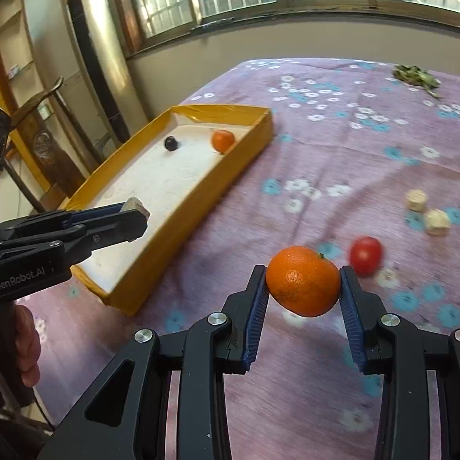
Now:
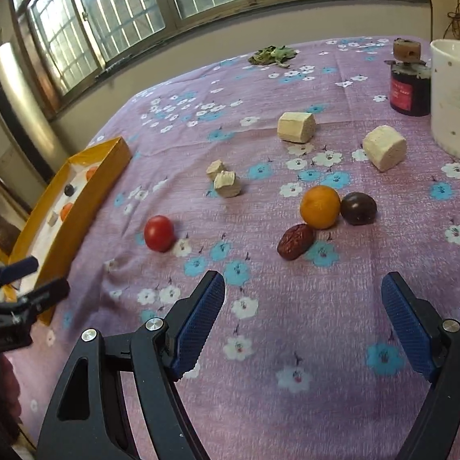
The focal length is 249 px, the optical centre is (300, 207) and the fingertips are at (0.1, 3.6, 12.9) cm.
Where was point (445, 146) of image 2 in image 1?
out of view
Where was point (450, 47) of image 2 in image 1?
out of view
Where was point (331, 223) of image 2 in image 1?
out of view
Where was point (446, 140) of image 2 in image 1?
out of view
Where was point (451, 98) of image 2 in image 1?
out of view
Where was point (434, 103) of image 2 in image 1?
out of view
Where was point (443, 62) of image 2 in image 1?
out of view
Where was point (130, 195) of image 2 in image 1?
[291, 187]
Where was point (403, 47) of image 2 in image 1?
out of view
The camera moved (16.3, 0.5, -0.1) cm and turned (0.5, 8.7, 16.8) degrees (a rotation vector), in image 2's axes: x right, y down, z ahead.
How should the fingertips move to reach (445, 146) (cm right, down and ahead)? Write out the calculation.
Same point in image 1: out of view, so can't triangulate
Depth by eye ≈ 21.8 cm
Right of the camera ≈ 14.8 cm
Down from the camera ≈ -6.3 cm
Offset = (right, down, depth) - fingertips = (14.8, -6.3, 21.8) - (0.1, 3.6, 12.9) = (14.7, -9.9, 8.9) cm
If I closed now, would that point be between the fingertips? no
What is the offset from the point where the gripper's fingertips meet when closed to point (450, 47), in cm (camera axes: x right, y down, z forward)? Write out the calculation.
Same point in image 1: out of view, so can't triangulate
Depth by eye ≈ 18.6 cm
Right of the camera ≈ 15.8 cm
Down from the camera ≈ -16.9 cm
Offset = (right, down, depth) - fingertips = (15.8, -16.9, 18.6) - (0.1, 3.6, 12.9) = (15.7, -20.5, 5.7) cm
If I closed now, would that point be between the fingertips? no
